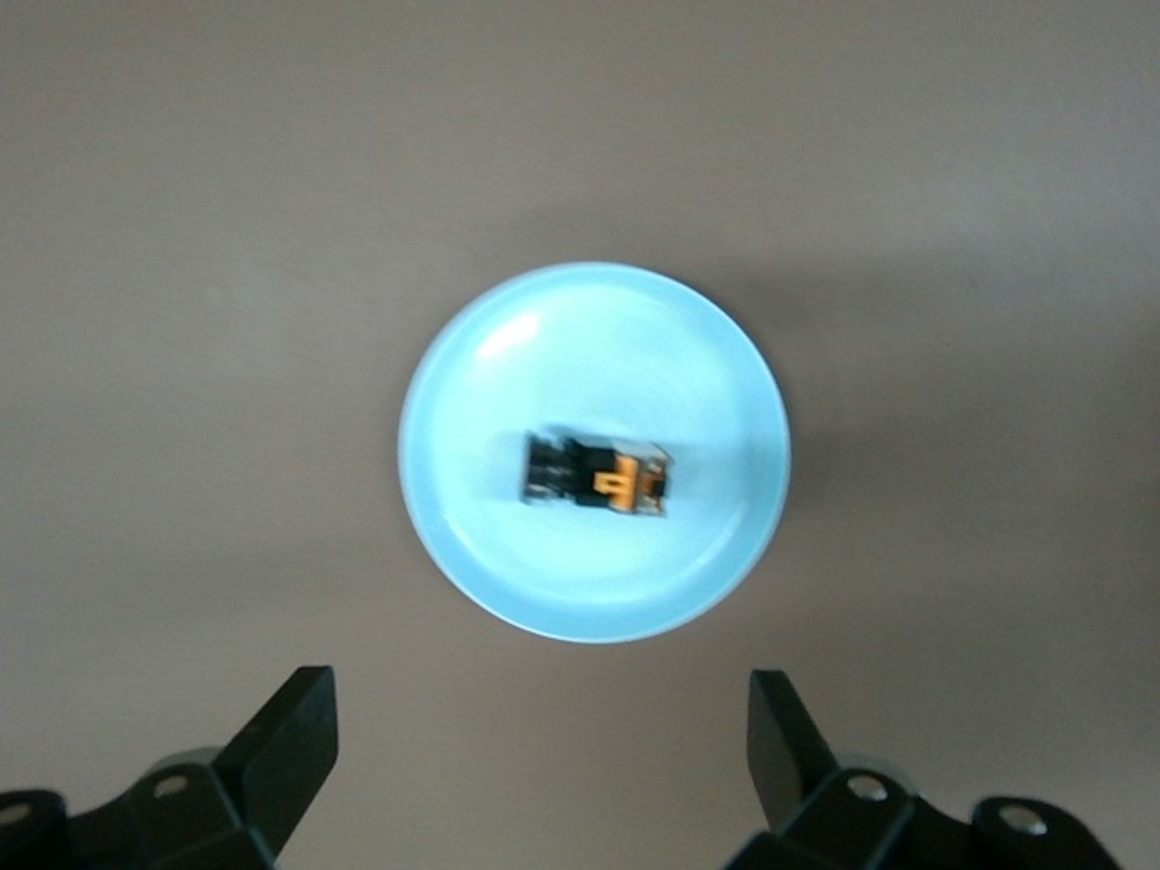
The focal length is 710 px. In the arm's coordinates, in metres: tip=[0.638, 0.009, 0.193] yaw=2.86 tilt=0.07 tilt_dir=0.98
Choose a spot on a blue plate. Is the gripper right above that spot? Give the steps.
Blue plate: at (586, 348)
Going straight down, the gripper lands at: (573, 506)
Offset right in the image ≈ 0.008 m
Offset up in the image ≈ 0.079 m
Image right, in the arm's axes = (cos(yaw), sin(yaw)) = (cos(2.86), sin(2.86)) = (-0.961, 0.278)
Image up, in the arm's axes = (-sin(yaw), cos(yaw)) = (-0.278, -0.961)
Move = offset right * image right + offset up * image up = 0.008 * (-0.961, 0.278) + 0.079 * (-0.278, -0.961) = (-0.030, -0.074) m
New position = tip + move = (0.638, 0.009) + (-0.030, -0.074) = (0.608, -0.065) m
Distance to move = sqrt((-0.030)^2 + (-0.074)^2) = 0.080 m
Lined up (within 0.02 m)? 0.080 >= 0.02, so no
